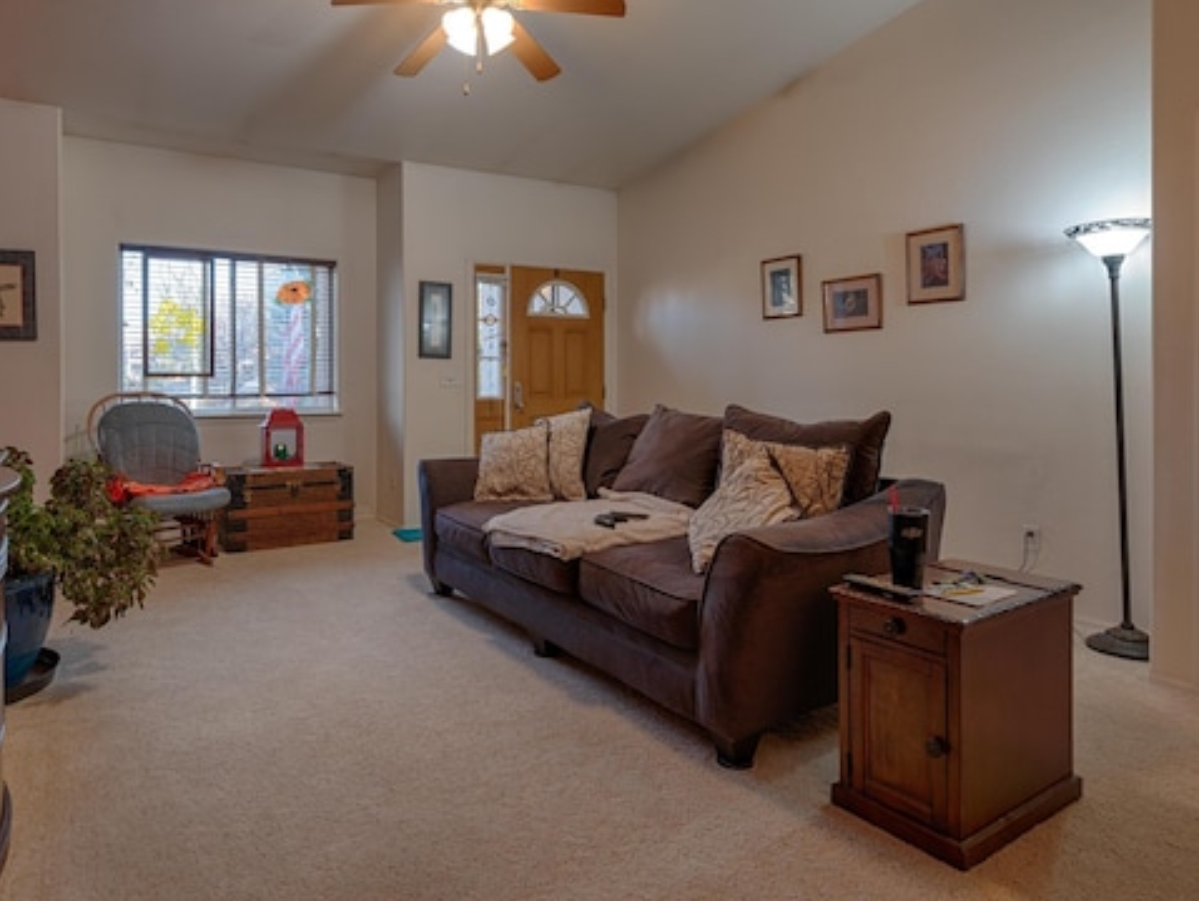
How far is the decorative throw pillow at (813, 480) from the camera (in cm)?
265.4
